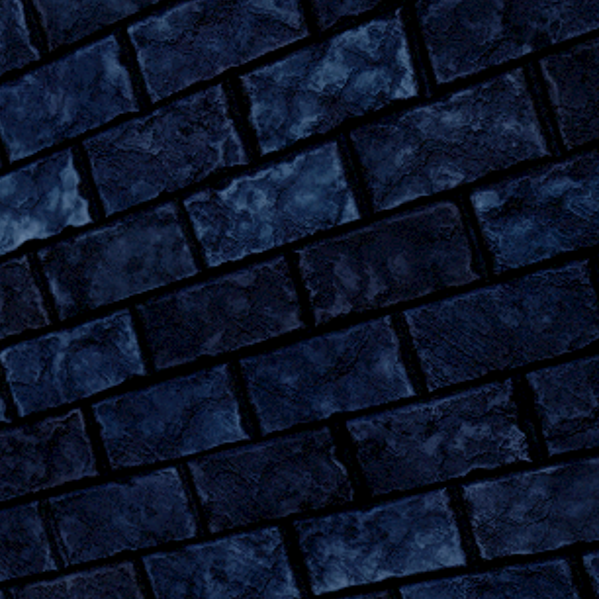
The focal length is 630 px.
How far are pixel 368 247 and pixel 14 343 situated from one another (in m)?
0.86

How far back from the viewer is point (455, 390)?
4.15 feet

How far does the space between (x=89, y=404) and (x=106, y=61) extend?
2.51ft

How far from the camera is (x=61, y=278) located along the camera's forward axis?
142 cm

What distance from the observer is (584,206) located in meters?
1.19

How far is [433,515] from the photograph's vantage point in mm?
1297

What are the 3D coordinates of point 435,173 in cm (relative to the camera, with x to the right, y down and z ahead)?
(27, -25, 124)

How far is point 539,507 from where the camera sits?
1252mm

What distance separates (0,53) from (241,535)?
1.21 meters

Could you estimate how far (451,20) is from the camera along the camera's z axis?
121 cm

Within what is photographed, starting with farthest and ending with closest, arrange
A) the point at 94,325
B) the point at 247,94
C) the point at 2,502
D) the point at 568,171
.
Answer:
the point at 2,502 → the point at 94,325 → the point at 247,94 → the point at 568,171

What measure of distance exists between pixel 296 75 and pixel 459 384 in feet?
2.31

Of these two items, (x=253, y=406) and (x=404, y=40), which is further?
(x=253, y=406)

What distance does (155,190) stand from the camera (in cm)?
136

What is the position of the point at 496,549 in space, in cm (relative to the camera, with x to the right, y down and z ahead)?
(40, 51, 128)

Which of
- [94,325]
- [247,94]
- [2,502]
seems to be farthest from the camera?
[2,502]

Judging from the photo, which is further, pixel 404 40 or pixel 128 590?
pixel 128 590

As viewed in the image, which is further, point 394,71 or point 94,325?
point 94,325

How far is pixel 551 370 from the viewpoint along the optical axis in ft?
4.02

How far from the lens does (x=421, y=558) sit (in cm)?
131

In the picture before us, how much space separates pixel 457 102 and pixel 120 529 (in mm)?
1191

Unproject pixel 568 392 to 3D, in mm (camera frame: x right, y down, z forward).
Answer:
(522, 182, 1221)

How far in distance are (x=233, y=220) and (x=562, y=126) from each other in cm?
66
